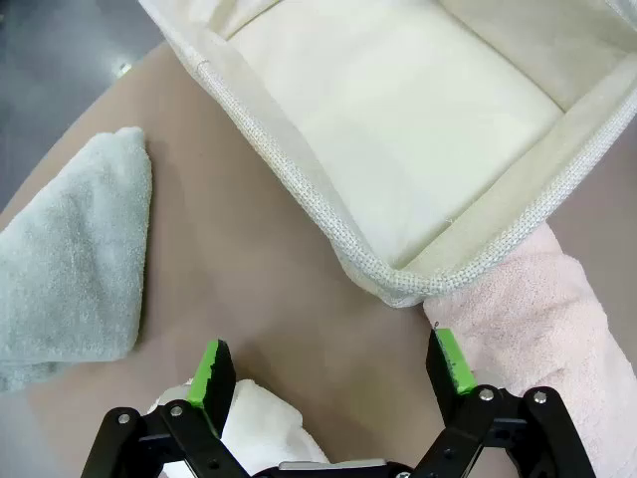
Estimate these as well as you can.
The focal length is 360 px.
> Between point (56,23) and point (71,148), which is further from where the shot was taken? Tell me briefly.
Point (56,23) is deeper.
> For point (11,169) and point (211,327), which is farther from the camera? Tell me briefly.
Point (11,169), it's more distant.
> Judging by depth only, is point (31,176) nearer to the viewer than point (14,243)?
No
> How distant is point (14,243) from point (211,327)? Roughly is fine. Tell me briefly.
It comes to 15 centimetres.
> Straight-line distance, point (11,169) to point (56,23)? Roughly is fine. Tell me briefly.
That's roughly 104 centimetres.
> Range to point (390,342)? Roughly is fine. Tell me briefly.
Around 24 centimetres.
